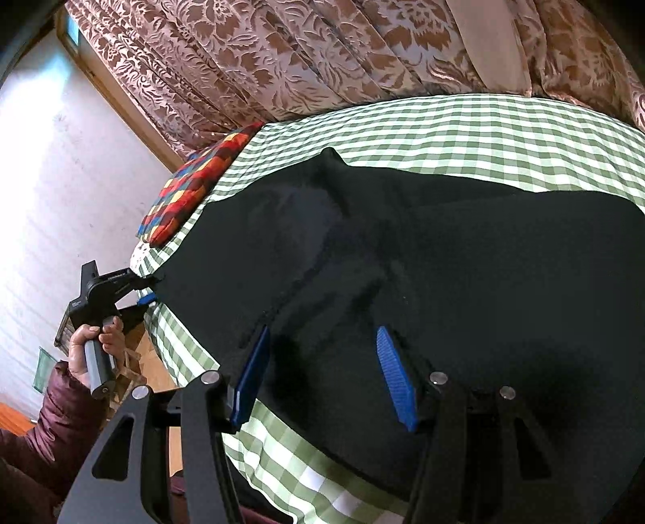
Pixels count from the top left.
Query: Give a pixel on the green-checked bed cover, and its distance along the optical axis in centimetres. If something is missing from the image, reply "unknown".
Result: (464, 133), 22.9 centimetres
